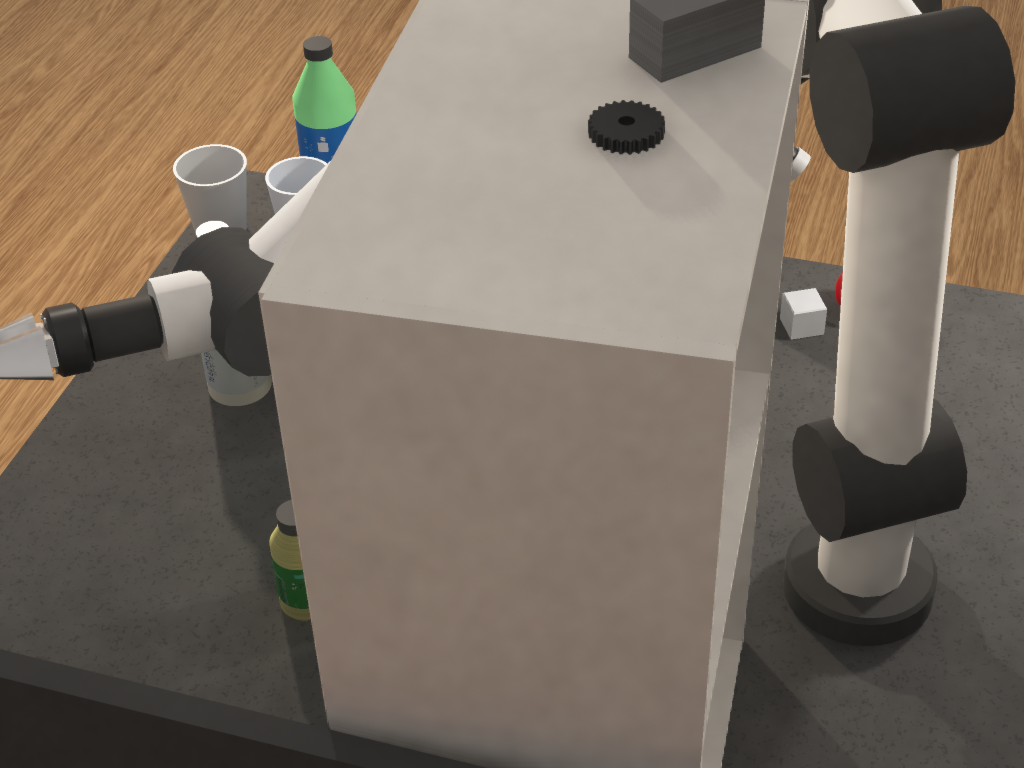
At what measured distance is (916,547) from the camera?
56.63 inches

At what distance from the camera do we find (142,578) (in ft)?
4.860

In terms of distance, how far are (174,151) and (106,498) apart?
1721 millimetres

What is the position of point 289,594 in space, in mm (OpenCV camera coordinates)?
(-188, 178, 1422)

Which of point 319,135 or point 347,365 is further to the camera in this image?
point 319,135

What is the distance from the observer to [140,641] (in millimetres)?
1428

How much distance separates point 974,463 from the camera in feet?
5.125

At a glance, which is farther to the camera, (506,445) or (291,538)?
(291,538)

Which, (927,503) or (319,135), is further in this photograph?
(319,135)

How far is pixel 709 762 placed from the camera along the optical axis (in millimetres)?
1308

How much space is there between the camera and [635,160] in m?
0.884

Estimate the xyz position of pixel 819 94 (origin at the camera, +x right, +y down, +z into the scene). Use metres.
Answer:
(0.215, -0.203, 1.176)

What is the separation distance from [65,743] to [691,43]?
23.33 inches

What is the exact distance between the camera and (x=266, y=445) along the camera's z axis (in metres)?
1.605

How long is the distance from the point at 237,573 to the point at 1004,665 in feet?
2.161

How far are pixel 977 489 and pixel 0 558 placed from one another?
2.907ft

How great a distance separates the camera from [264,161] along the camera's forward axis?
10.289 feet
